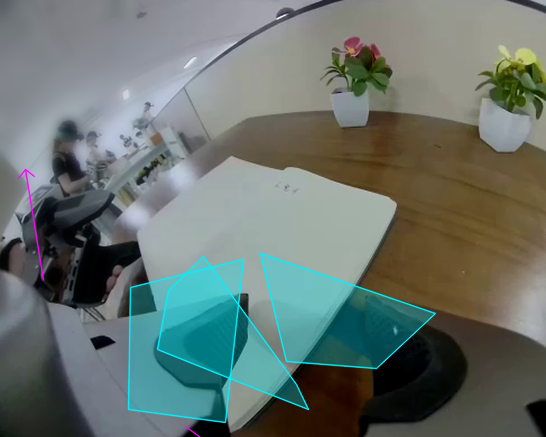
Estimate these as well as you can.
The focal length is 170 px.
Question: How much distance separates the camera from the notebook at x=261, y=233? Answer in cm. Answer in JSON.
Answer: {"estimate_cm": 16.1}

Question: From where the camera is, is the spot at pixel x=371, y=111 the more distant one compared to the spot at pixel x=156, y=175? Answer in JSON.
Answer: {"estimate": false}

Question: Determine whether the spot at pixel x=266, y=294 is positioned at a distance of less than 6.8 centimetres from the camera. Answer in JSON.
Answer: {"estimate": false}

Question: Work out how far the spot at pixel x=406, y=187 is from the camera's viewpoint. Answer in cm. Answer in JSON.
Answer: {"estimate_cm": 14.0}

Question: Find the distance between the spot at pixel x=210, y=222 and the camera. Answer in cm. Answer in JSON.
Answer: {"estimate_cm": 20.8}

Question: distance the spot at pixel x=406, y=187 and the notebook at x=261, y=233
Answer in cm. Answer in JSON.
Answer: {"estimate_cm": 15.6}

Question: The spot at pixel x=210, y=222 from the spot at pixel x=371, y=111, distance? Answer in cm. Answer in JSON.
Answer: {"estimate_cm": 39.4}

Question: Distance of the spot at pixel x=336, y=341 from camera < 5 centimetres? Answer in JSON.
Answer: {"estimate": false}

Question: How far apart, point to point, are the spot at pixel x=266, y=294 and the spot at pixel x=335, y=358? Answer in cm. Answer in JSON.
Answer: {"estimate_cm": 6.4}

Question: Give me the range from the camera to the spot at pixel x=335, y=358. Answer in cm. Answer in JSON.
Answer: {"estimate_cm": 8.2}

